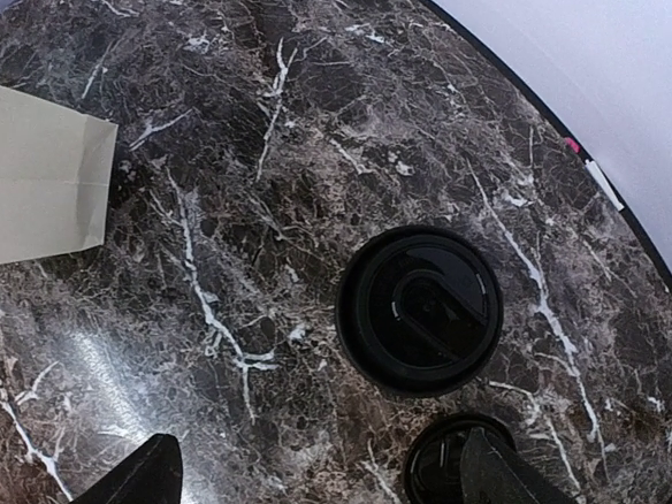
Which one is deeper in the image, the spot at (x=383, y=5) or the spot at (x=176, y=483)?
the spot at (x=383, y=5)
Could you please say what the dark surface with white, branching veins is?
It appears to be a tabletop with a marble-like pattern.
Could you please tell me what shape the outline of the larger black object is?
Its outline is round.
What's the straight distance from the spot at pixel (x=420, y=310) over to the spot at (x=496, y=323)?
around 3.9 centimetres
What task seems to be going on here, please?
The gripper may be about to handle one of the black items on the table, though the exact task isn't clear.
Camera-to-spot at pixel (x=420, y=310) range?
around 18.2 centimetres
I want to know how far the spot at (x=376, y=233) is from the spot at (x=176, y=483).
around 25.5 centimetres
